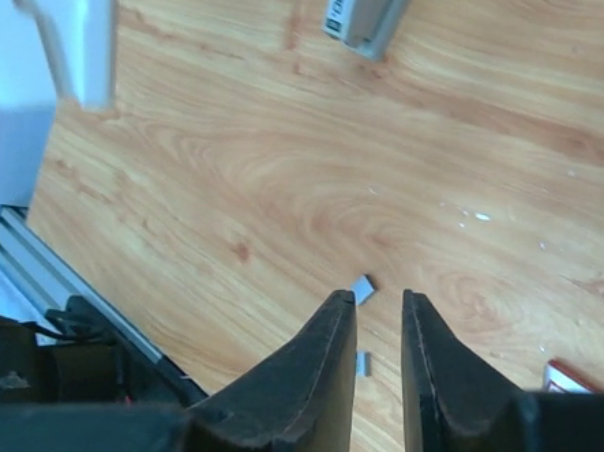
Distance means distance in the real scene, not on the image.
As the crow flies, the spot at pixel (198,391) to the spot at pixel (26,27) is 13.8 inches.
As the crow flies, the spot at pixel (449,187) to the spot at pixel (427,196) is 0.6 inches.
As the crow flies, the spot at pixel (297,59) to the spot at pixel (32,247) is 16.3 inches.
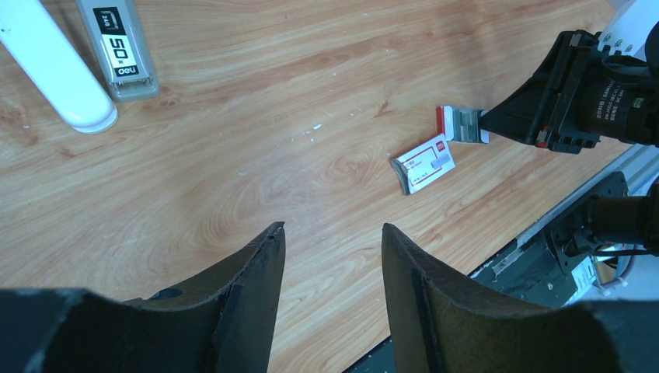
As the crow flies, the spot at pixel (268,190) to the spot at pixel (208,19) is 5.7 inches.
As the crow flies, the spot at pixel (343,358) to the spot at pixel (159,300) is 10.8 inches.
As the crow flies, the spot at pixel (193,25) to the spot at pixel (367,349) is 12.5 inches.
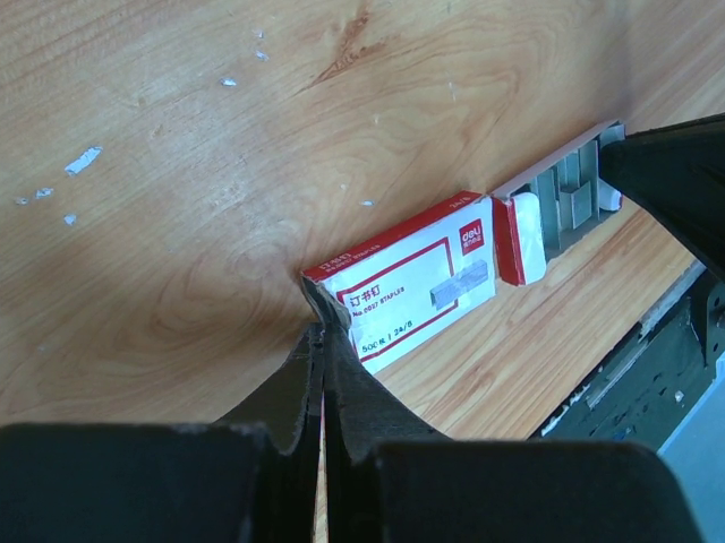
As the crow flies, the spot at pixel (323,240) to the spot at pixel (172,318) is 1.9 inches.
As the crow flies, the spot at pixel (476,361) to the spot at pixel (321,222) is 4.0 inches.
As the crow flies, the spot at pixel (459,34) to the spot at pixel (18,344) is 5.8 inches.
